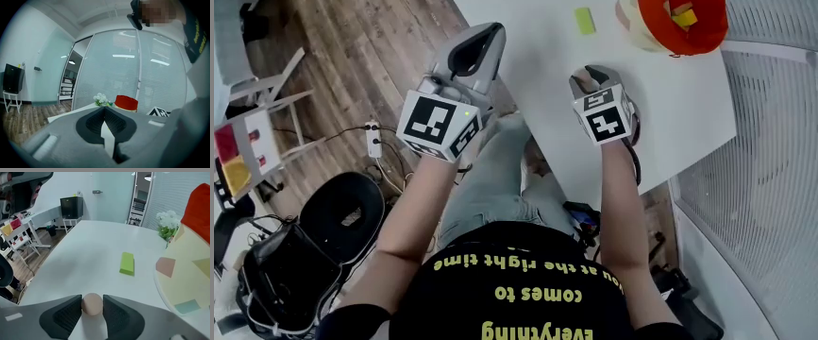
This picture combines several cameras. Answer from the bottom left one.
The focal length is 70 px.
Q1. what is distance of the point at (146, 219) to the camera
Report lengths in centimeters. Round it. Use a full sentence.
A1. The distance from the camera to the point at (146, 219) is 80 cm.

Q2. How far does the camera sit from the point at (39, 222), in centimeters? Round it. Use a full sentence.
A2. The point at (39, 222) has a depth from the camera of 89 cm.

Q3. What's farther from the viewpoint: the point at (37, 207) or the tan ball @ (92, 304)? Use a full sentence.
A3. Of the point at (37, 207) and the tan ball @ (92, 304), the more distant from the viewpoint is the point at (37, 207).

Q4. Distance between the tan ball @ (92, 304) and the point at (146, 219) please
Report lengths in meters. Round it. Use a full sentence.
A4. The distance from the tan ball @ (92, 304) to the point at (146, 219) is 1.04 m.

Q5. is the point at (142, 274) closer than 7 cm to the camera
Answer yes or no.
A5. no

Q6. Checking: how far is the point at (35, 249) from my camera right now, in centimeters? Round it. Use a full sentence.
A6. From where the picture was taken, the point at (35, 249) is about 100 cm away.

